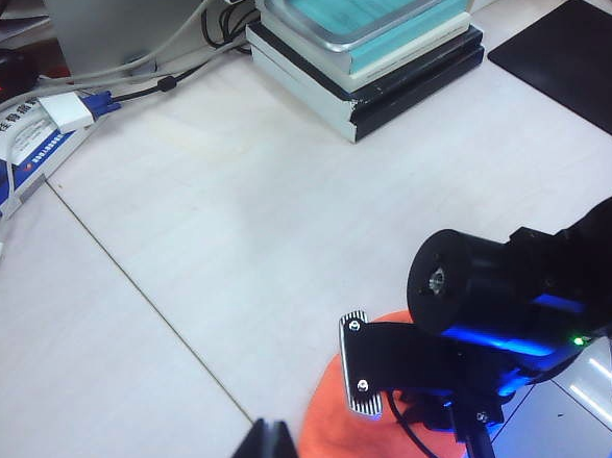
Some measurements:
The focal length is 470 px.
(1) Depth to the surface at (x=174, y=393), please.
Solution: Approx. 42.1 cm
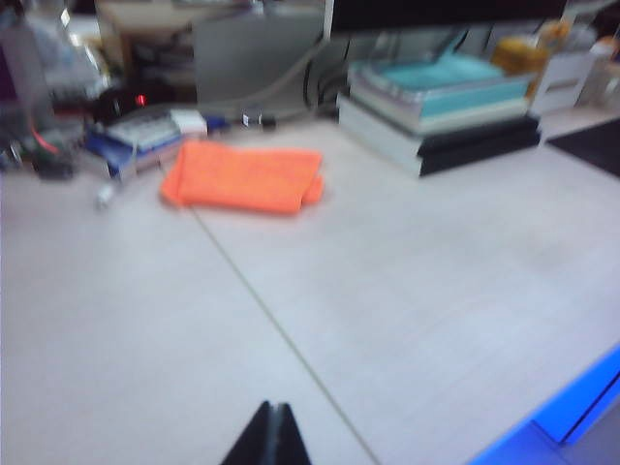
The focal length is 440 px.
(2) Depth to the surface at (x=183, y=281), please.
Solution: Approx. 43.3 cm
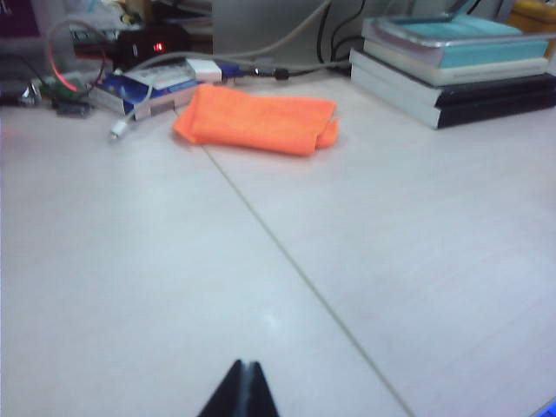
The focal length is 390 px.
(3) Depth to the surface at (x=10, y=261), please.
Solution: Approx. 29.9 cm
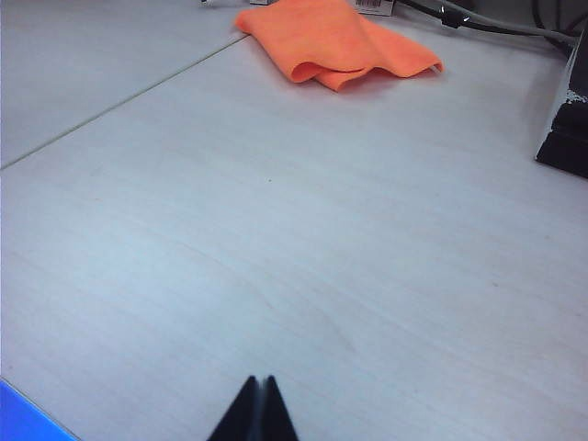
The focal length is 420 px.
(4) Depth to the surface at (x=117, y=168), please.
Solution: Approx. 29.7 cm
